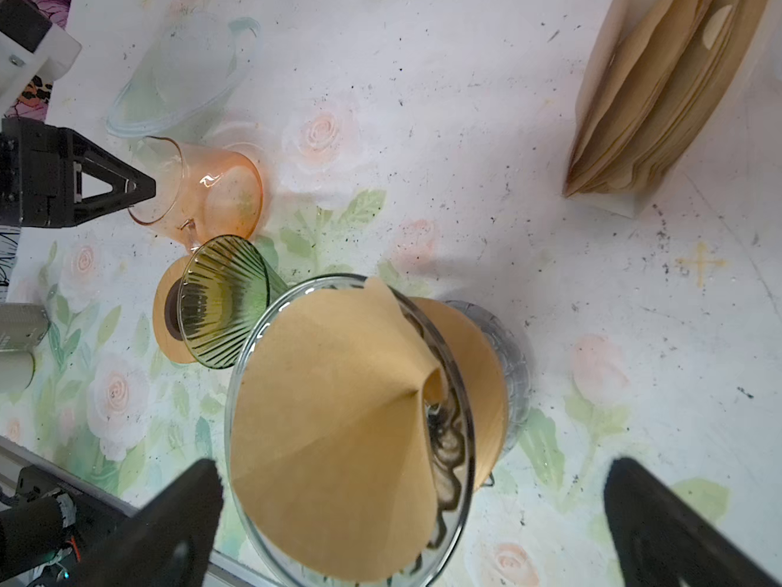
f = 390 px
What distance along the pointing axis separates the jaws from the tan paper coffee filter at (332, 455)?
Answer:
6 centimeters.
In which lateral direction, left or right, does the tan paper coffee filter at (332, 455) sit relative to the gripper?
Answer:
Confirmed: left.
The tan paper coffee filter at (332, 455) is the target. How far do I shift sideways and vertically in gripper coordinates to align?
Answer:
The gripper should go 4 centimeters left and 7 centimeters down.
